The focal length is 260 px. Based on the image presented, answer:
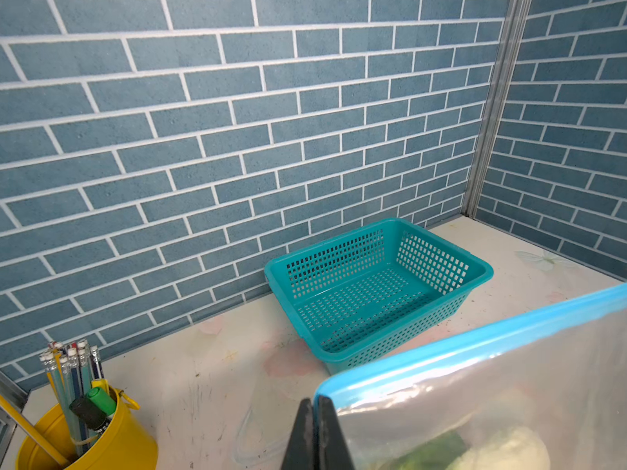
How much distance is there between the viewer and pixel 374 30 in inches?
20.81

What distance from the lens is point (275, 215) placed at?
0.579 m

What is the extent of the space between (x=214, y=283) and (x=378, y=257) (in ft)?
1.278

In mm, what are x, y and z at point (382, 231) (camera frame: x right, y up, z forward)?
(163, 4, 630)

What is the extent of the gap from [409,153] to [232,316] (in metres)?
0.570

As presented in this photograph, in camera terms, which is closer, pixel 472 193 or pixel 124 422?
pixel 124 422

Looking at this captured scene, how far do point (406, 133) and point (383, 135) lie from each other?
0.074m

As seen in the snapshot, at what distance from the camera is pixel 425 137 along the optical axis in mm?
699

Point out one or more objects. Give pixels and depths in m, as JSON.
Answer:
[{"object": "light-blue zipper", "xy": [497, 329], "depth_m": 0.142}, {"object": "empty teal perforated basket", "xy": [335, 257], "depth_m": 0.586}]

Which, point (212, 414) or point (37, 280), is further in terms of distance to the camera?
point (37, 280)

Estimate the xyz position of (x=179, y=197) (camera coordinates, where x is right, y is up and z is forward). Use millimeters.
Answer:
(-240, 60, 477)

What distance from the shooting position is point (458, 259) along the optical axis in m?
0.505

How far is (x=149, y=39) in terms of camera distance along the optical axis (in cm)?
38.4

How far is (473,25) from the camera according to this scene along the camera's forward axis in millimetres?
639

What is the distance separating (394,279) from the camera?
610 mm

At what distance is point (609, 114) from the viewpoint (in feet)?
1.891

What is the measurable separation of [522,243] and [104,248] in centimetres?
95.5

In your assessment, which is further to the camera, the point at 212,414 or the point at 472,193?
the point at 472,193
